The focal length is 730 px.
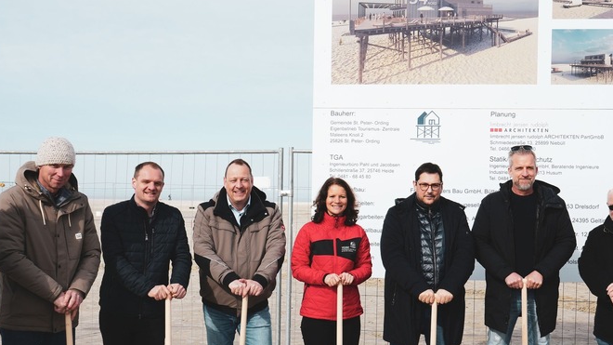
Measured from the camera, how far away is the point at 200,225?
15.3 feet

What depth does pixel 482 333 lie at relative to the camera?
909 centimetres

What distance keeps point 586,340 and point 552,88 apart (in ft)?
12.6

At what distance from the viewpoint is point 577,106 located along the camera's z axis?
6.15 metres

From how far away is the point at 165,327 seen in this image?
4484 mm

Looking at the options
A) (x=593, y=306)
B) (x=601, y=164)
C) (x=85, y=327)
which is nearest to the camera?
(x=601, y=164)

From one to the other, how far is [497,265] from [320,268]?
45.9 inches

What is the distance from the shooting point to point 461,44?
6.27 m

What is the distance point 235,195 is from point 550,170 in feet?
9.63

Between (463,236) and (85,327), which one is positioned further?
(85,327)

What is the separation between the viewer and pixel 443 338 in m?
4.69

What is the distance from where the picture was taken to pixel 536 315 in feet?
15.7

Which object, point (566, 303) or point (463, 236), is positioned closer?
point (463, 236)

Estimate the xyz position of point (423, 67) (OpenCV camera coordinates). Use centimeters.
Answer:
(101, -89, 628)

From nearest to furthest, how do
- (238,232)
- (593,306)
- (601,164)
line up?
(238,232), (601,164), (593,306)

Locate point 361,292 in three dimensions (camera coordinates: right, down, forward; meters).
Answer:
(1.02, 2.20, 13.30)

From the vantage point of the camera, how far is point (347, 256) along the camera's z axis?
470cm

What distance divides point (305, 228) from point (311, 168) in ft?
5.54

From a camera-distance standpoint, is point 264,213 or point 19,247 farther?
point 264,213

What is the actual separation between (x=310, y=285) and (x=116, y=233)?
1.24 meters

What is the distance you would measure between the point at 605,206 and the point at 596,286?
63.5 inches

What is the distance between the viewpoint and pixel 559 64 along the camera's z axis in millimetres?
6182

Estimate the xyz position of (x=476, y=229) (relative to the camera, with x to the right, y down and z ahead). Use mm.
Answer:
(1150, 383, 4894)
